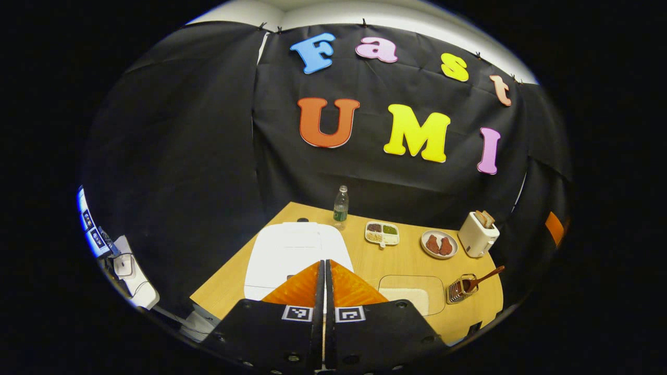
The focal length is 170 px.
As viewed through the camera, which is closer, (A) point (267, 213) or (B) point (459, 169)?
(B) point (459, 169)

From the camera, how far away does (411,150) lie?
72.9cm

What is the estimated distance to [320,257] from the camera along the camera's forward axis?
317 millimetres

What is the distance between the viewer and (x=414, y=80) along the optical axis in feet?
1.884

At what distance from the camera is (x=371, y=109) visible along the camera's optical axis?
27.62 inches

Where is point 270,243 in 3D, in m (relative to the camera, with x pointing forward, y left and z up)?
(0.340, 0.139, -0.138)

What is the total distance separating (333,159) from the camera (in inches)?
32.80

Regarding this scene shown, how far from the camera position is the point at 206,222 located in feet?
2.144

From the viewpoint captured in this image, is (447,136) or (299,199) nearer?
(447,136)

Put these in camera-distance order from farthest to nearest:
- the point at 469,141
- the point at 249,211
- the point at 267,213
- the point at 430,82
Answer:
the point at 267,213 → the point at 249,211 → the point at 469,141 → the point at 430,82

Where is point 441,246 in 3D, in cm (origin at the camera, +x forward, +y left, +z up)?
(54.9, -45.8, -26.9)

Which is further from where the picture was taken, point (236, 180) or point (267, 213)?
point (267, 213)

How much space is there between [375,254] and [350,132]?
0.629m

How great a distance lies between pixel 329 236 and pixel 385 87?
0.783 meters

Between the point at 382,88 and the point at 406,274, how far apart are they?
35.39 inches

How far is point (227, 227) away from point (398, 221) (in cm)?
96.9

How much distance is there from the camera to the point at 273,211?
1.018 meters

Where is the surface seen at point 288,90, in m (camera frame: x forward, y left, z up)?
(0.712, 0.230, 0.597)

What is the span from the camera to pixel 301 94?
71.8 cm

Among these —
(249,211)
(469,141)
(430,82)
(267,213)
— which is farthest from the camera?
(267,213)

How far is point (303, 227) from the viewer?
16.39 inches

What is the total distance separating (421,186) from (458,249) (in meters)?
0.412

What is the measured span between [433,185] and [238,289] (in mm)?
968
